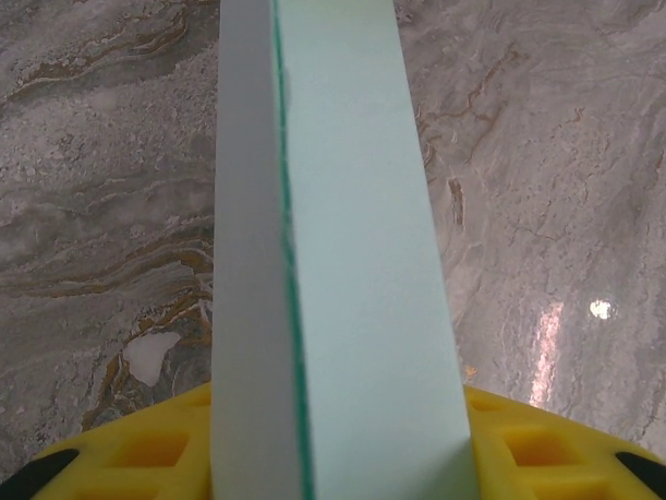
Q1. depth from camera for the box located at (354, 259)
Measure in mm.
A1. It's 66 mm away.

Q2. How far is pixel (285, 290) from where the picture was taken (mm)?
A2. The depth is 61 mm.

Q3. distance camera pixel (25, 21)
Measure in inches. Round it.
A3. Approximately 9 in.

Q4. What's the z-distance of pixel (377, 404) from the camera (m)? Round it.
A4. It's 0.06 m away.

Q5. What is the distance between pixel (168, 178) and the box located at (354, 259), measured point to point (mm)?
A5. 155 mm

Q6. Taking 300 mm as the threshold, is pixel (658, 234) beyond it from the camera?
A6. no

